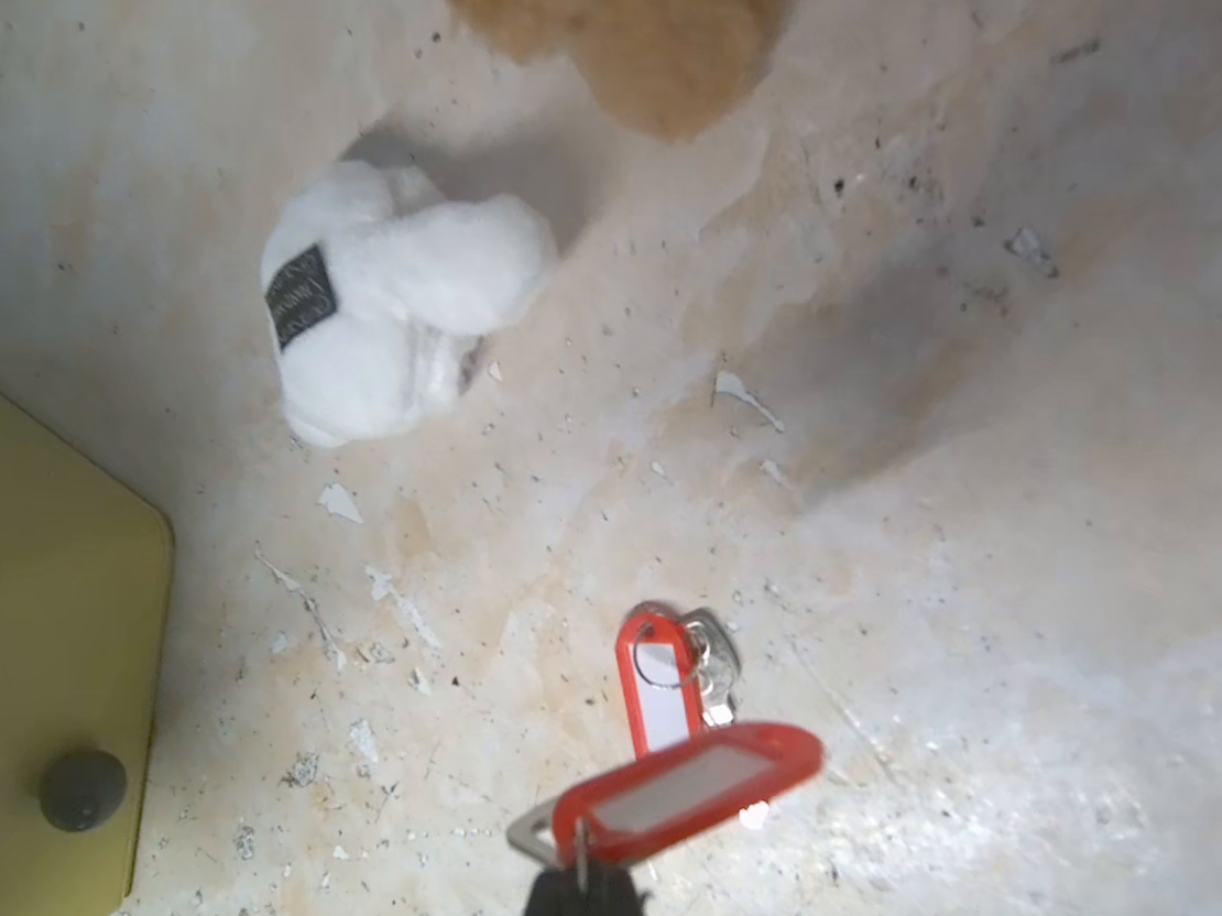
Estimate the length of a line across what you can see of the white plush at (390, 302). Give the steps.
Actual size ≈ 6.1 cm
Opposite edges: (281, 216), (468, 365)
Apparent size = √((468 - 281)² + (365 - 216)²) = 239 px
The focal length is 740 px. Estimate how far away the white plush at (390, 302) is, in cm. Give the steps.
Distance from the camera = focal length × actual size / apparent size = 740 × 6.1 / 239 = 18.9 cm
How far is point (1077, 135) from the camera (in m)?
0.143
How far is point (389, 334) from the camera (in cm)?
19.0
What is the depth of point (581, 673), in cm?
21.5
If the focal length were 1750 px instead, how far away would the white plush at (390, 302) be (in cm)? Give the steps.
Distance from the camera = focal length × actual size / apparent size = 1750 × 6.1 / 239 = 44.7 cm
